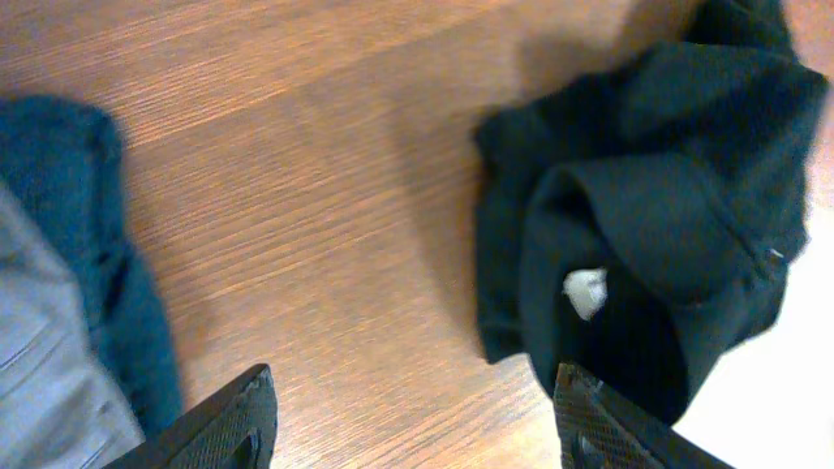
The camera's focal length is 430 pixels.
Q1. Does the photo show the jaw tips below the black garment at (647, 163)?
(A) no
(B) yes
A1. B

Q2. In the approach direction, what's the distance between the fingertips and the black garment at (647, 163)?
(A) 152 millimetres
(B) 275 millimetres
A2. A

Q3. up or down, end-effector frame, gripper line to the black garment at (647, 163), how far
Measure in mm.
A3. Up: 7 millimetres

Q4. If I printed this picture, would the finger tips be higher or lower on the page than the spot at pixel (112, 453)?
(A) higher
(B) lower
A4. A

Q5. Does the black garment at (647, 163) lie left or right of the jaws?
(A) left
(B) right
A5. B

